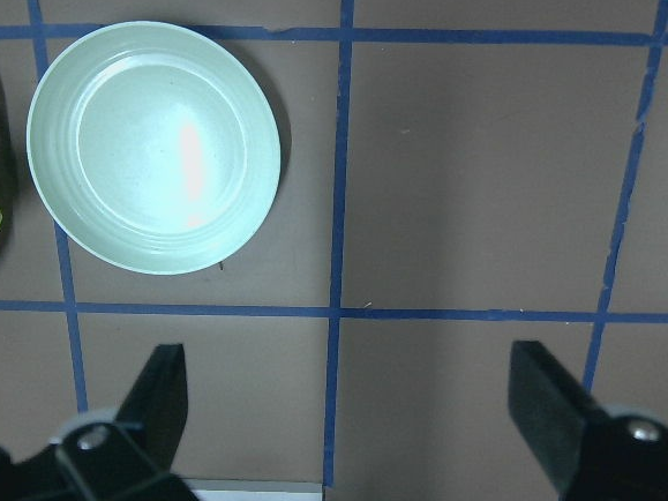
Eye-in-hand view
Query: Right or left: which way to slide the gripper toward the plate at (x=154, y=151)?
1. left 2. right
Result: 1
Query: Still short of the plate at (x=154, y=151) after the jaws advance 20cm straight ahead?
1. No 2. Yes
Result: 2
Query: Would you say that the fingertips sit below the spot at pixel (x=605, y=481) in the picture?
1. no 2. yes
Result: 1
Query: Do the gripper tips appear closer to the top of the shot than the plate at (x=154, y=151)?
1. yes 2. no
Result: 2
